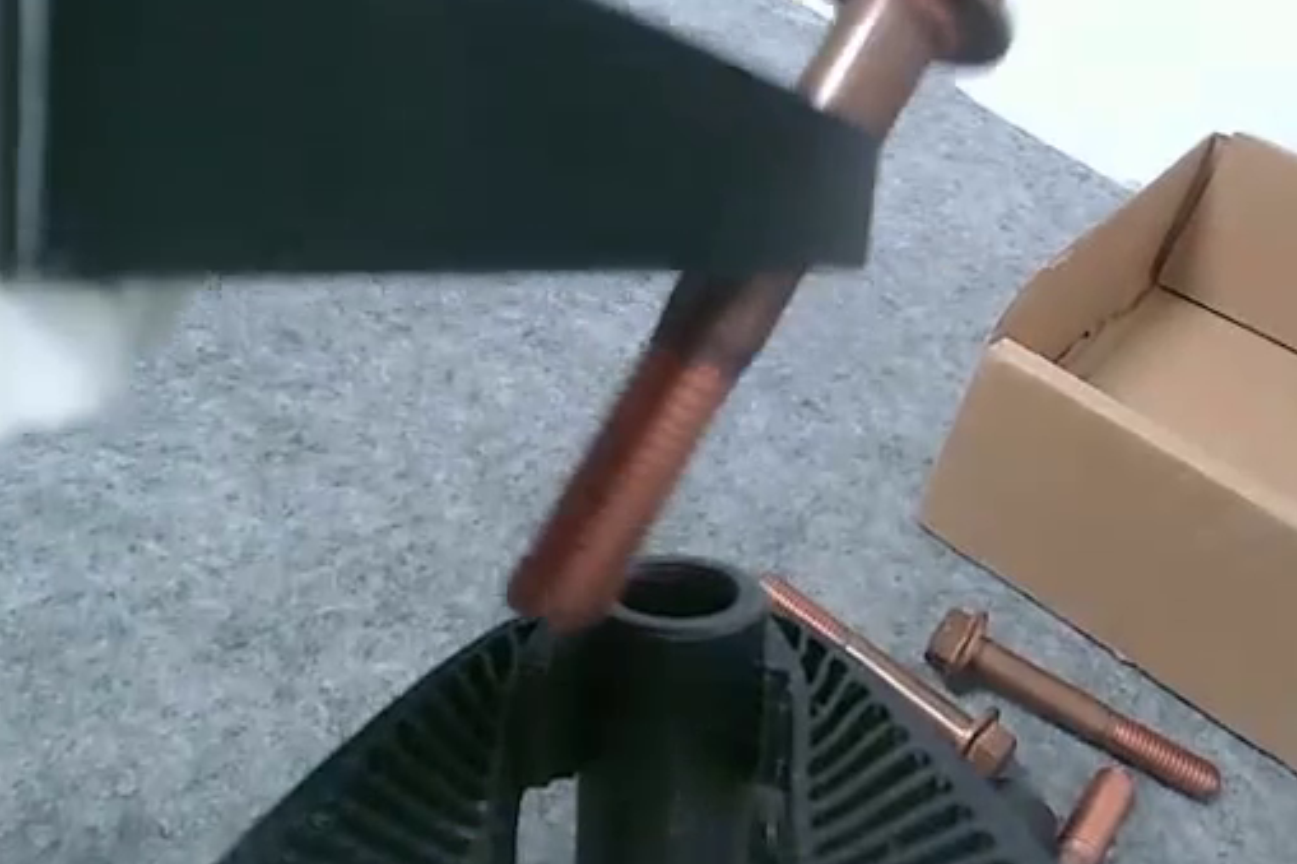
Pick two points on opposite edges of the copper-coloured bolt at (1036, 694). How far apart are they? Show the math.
Actual size ≈ 7.4 cm
Opposite edges: (935, 629), (1199, 799)
Size in the image = √((1199 - 935)² + (799 - 629)²) = 314 px
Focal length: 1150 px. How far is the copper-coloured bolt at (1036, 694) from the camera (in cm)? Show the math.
Depth = focal length · actual size / size in the image = 1150 · 7.4 / 314 = 27.1 cm
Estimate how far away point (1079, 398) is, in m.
0.275
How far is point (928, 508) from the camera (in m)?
0.322
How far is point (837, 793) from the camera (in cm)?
9.8
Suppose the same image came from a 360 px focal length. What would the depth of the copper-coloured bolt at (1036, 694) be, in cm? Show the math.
Depth = focal length · actual size / size in the image = 360 · 7.4 / 314 = 8.5 cm
